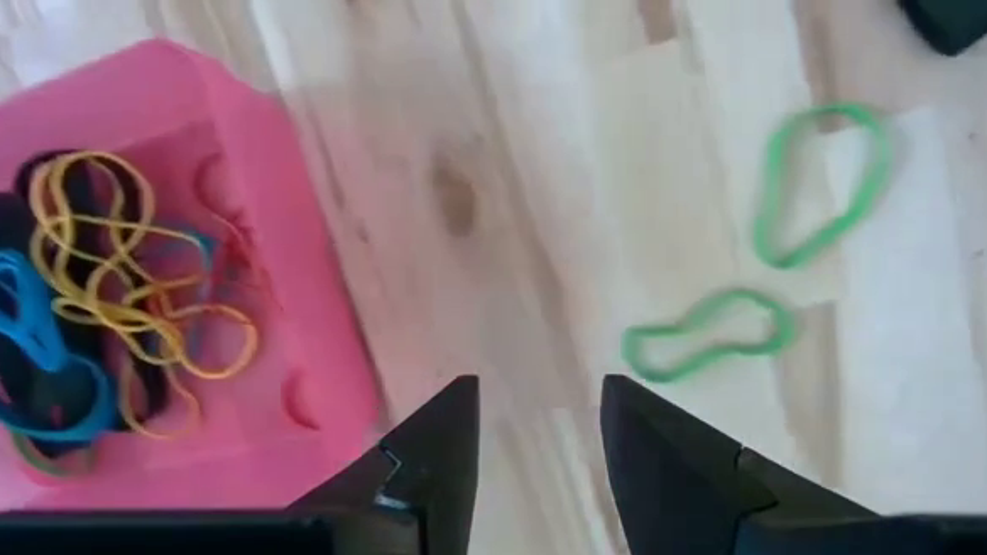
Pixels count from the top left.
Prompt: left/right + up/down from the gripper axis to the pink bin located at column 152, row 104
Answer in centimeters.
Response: Shift 16.0 centimetres left and 5.9 centimetres up.

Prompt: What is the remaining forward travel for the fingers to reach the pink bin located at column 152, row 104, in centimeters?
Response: I'd say 15.1 centimetres.

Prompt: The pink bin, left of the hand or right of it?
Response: Hmm, left.

